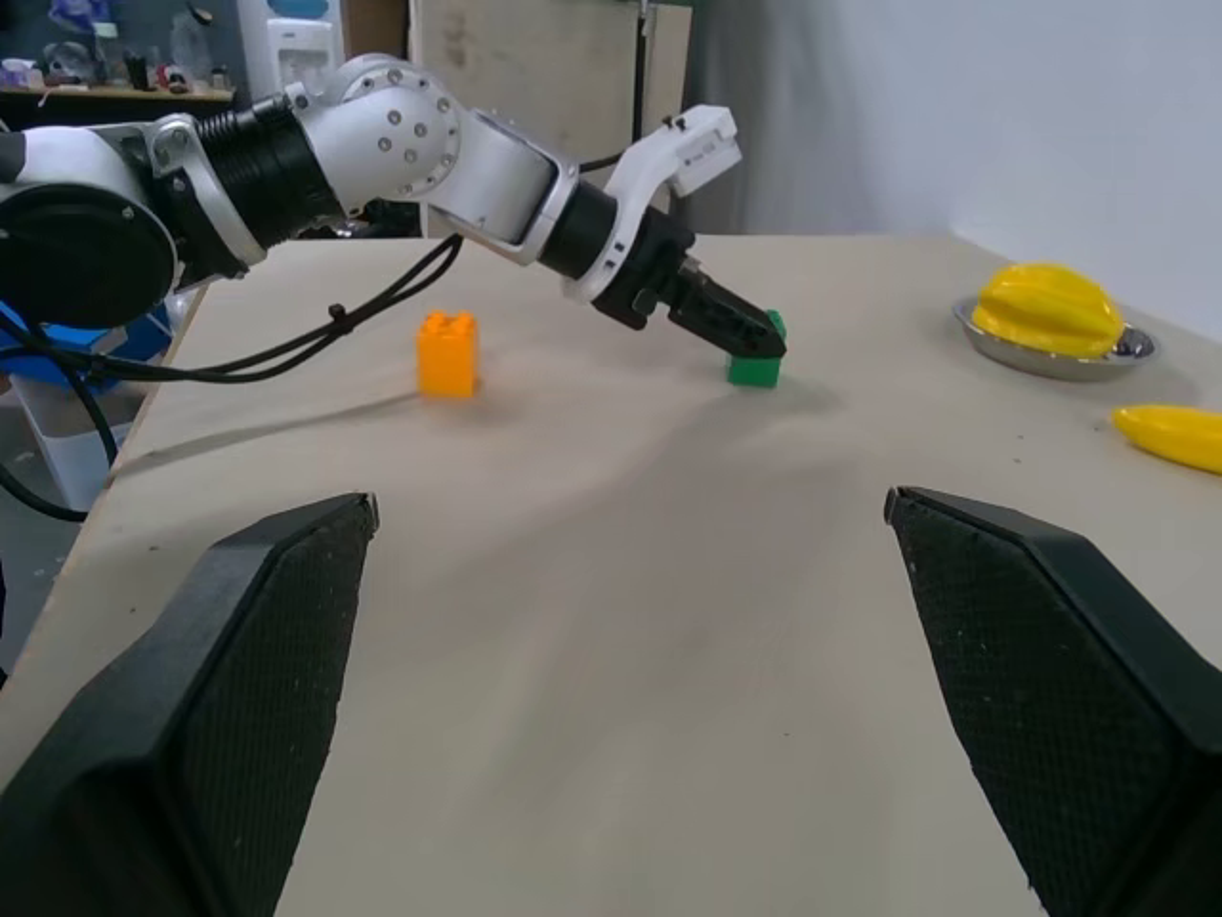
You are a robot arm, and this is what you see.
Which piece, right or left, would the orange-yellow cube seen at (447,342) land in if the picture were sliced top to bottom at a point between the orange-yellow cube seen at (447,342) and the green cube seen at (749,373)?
left
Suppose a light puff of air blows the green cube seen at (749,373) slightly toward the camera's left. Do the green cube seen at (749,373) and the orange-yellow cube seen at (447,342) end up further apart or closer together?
closer together
